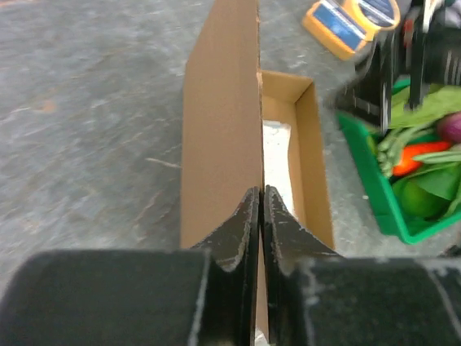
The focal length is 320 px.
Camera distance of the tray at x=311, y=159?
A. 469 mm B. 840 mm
A.
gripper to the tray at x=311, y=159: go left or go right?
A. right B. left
A.
